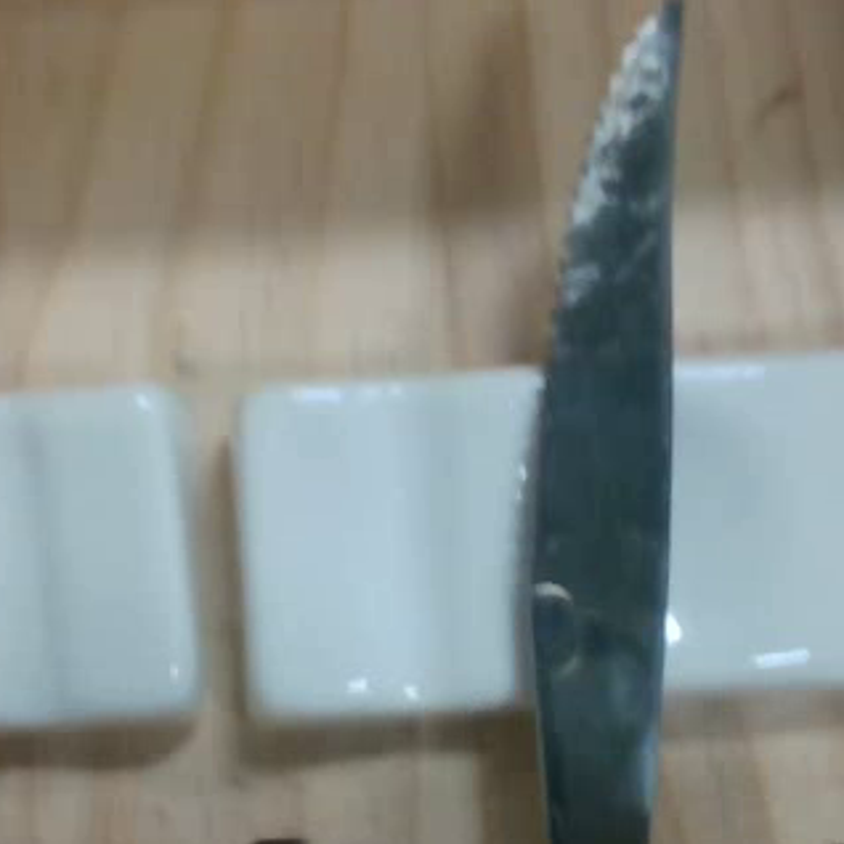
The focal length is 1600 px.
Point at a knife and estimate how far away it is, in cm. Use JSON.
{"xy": [601, 441], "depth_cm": 21.0}
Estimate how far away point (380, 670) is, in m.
0.213
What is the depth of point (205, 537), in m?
0.226
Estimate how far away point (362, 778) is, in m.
0.227
